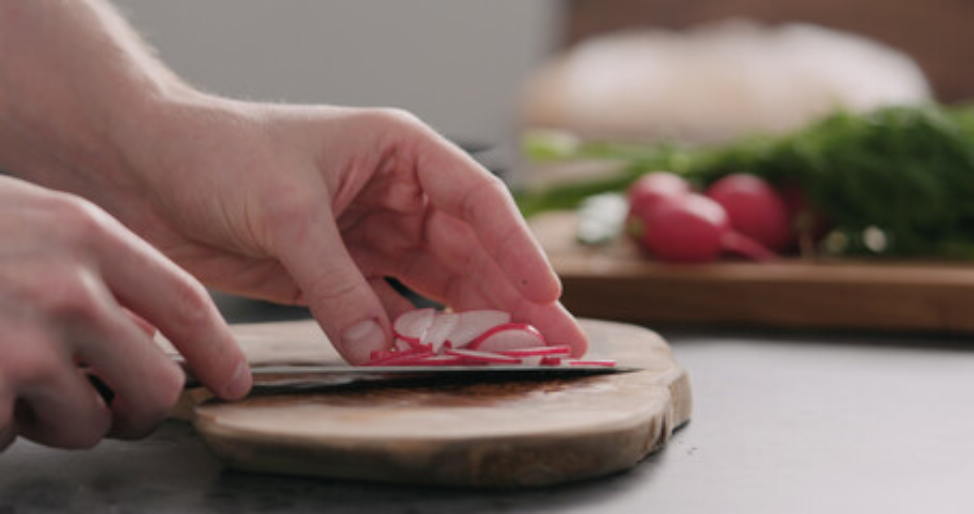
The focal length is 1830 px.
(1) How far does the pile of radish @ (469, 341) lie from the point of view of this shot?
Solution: 63.3 centimeters.
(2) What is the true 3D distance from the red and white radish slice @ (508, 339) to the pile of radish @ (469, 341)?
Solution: 1.4 centimeters.
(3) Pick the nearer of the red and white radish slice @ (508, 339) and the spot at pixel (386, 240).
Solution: The red and white radish slice @ (508, 339).
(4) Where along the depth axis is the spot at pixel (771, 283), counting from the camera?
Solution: 89.6 centimeters.
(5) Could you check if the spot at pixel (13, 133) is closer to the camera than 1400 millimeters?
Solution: Yes.
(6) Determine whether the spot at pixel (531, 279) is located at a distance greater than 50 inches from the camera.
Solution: No.
